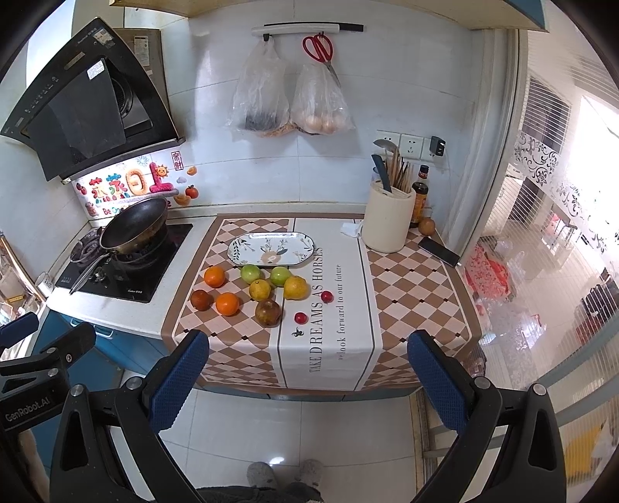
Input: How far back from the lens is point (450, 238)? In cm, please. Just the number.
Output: 81.0
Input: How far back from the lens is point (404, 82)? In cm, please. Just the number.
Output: 55.4
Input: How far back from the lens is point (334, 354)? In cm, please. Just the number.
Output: 53.4
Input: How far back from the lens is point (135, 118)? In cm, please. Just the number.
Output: 54.4
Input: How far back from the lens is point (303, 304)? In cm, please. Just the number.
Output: 61.6
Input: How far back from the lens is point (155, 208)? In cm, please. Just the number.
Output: 77.7
